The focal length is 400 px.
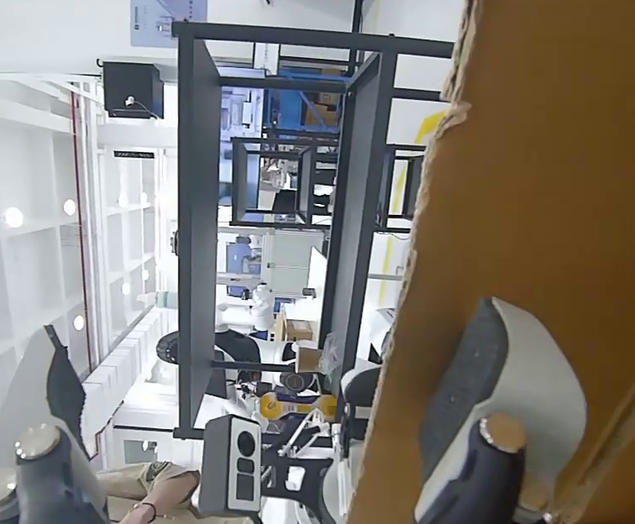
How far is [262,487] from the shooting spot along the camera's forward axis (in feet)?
0.999

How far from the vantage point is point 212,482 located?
0.866 ft

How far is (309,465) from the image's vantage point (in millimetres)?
334

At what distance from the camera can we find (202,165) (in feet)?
2.487
